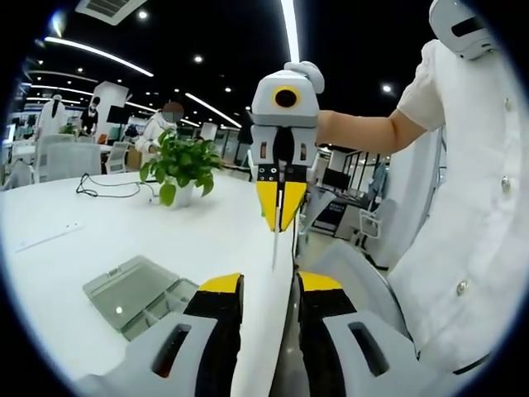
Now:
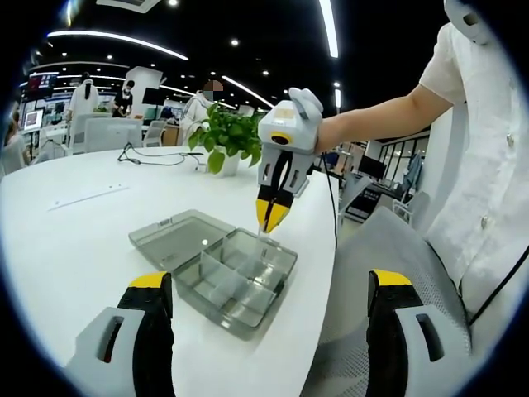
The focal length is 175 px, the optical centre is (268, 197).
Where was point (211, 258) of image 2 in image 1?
[150, 315]
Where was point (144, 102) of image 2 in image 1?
[108, 120]
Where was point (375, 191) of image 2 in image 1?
[341, 203]
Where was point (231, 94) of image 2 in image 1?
[195, 112]
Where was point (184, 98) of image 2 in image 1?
[149, 115]
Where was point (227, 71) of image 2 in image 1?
[191, 88]
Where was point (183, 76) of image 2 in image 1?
[148, 93]
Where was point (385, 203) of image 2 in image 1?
[351, 213]
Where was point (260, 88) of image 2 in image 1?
[223, 105]
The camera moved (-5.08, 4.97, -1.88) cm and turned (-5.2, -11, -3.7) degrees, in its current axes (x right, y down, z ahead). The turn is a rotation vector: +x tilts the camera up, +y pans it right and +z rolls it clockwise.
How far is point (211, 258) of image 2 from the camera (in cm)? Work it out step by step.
In image 1: (150, 315)
Lens distortion: too large to triangulate
Depth by eye ≈ 20.5 cm
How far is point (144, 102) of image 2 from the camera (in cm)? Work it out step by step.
In image 1: (108, 120)
Lens distortion: too large to triangulate
Depth by eye ≈ 246.2 cm
